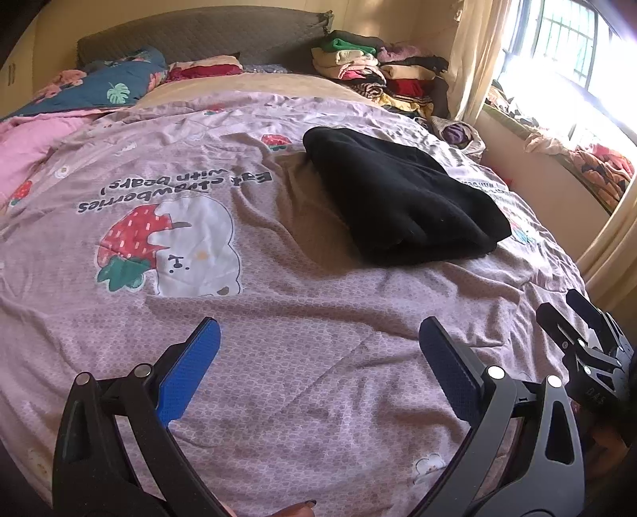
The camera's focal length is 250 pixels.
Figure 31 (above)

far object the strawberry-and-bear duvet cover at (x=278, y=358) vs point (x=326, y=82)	Point (x=326, y=82)
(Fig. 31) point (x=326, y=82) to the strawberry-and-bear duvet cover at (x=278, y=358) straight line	1530mm
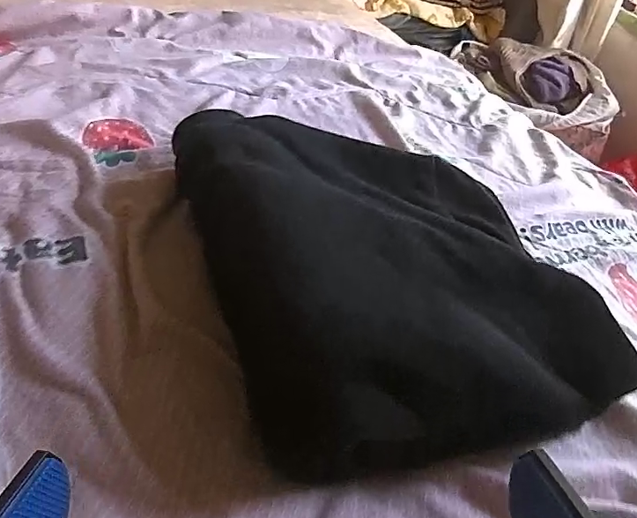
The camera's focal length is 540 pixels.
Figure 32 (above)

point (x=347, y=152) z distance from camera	352mm
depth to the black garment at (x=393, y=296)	226mm
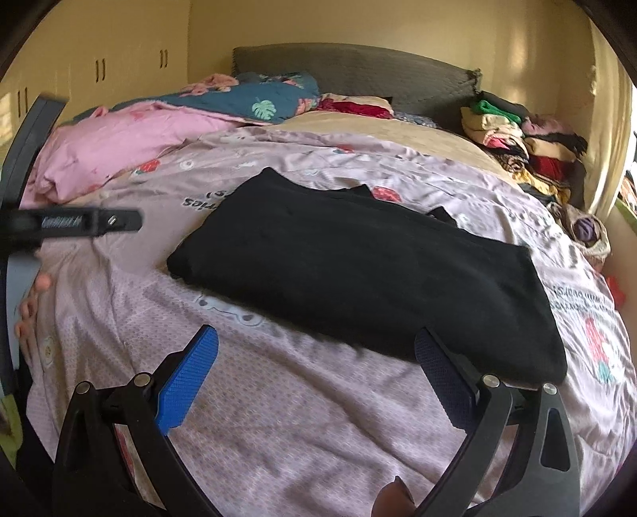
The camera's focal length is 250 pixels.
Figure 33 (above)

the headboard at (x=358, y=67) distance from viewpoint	1470mm
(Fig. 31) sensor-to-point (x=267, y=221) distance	237mm
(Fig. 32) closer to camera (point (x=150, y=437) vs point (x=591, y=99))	Point (x=150, y=437)
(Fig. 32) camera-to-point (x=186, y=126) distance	340mm
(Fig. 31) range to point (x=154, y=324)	137mm
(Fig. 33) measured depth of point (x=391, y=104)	1563mm
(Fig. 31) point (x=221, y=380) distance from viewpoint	125mm
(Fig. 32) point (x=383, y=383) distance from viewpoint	194mm
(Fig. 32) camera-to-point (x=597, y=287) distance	397mm
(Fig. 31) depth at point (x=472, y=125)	1402mm
